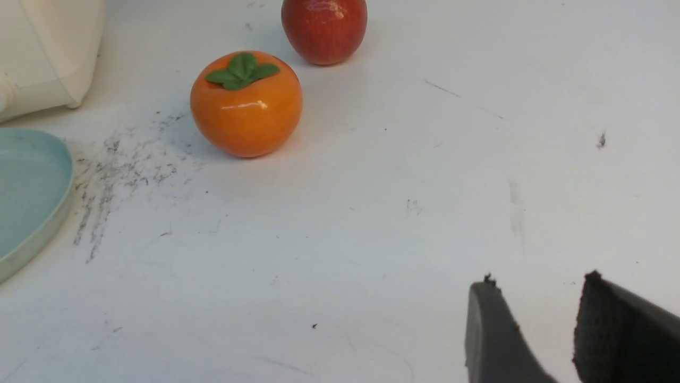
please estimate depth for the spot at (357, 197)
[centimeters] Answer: approx. 33.0 cm
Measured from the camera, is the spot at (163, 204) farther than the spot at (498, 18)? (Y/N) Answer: N
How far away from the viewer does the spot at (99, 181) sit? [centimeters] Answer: approx. 36.4 cm
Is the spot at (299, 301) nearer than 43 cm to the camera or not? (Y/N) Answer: Y
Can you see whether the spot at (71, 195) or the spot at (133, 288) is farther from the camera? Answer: the spot at (71, 195)
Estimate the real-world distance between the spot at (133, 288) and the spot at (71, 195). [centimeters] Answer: approx. 10.9 cm
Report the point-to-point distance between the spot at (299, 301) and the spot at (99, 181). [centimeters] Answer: approx. 19.9 cm
